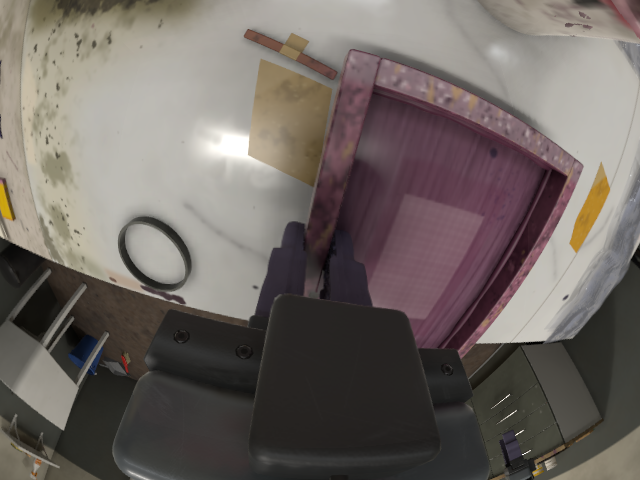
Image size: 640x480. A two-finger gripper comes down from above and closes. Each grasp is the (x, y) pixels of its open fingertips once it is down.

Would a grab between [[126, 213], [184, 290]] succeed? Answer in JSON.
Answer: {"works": true}

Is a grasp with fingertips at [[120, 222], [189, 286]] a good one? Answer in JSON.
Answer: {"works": true}

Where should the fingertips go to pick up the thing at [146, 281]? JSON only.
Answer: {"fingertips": [[119, 220], [190, 286]]}

